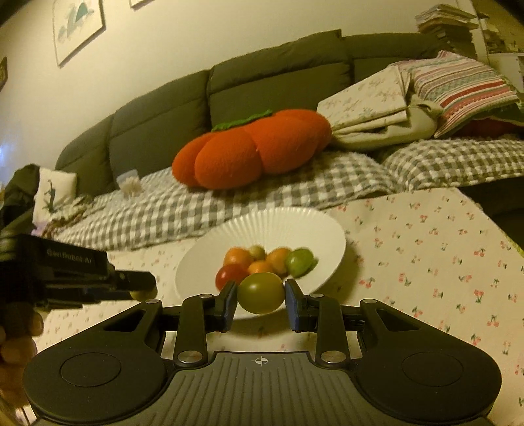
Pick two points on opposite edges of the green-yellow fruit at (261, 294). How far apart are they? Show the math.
Real size ≈ 2.3 cm
Edges: (261, 272), (261, 314)
Apparent size = 314 − 272 = 42 px
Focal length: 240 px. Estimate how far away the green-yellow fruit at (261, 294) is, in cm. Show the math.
Distance = focal length × real size ÷ apparent size = 240 × 2.3 ÷ 42 = 13.1 cm
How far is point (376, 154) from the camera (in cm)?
55.7
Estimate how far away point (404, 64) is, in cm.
50.3
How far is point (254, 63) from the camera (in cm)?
81.6
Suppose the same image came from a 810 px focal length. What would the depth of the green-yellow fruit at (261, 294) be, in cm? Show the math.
Distance = focal length × real size ÷ apparent size = 810 × 2.3 ÷ 42 = 44.4 cm
